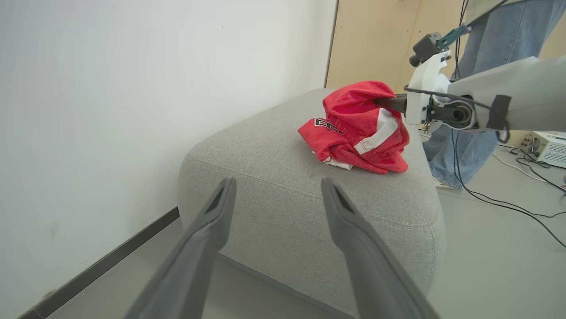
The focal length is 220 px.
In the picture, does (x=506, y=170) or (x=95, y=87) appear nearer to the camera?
(x=95, y=87)

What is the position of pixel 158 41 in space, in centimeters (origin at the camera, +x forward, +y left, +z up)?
(54.7, 32.8, 33.4)

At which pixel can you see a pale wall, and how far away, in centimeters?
[133, 89], 53.2 centimeters

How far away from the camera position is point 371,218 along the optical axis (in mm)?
357

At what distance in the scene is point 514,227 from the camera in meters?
0.85

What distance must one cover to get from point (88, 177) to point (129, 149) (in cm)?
11.4

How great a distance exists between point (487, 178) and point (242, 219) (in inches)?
56.67

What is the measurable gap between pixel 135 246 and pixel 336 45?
6.050 ft

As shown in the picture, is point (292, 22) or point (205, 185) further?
point (292, 22)

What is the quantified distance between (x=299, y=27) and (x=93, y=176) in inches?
46.79

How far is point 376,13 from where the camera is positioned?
152.6 centimetres

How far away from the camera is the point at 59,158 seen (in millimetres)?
437

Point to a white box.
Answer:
(550, 148)

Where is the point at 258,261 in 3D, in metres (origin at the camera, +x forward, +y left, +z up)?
(0.477, 0.055, -0.205)

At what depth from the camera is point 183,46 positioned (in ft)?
2.01

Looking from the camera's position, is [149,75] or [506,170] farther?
[506,170]

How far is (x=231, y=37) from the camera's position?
755 mm

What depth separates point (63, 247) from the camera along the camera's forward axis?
1.595 feet

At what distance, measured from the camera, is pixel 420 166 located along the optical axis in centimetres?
48.1
